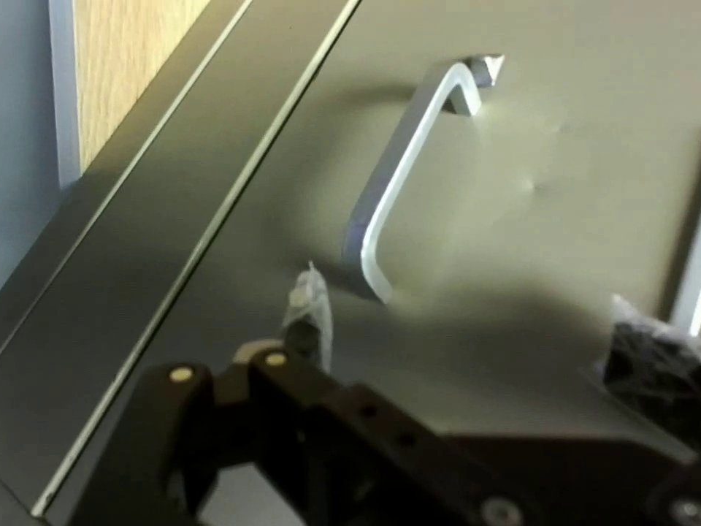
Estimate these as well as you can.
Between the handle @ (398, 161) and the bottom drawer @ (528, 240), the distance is five centimetres.
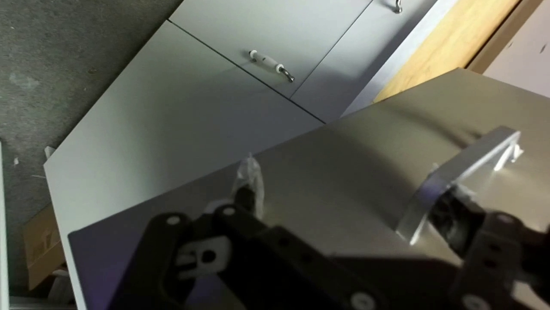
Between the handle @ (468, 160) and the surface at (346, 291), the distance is twelve centimetres.
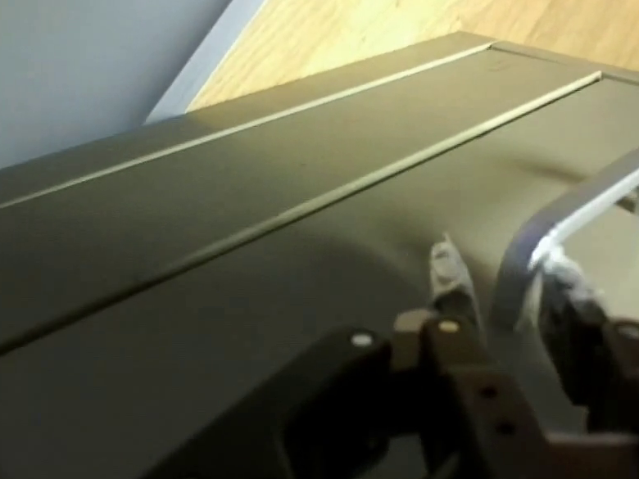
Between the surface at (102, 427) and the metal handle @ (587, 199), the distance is fourteen centimetres.
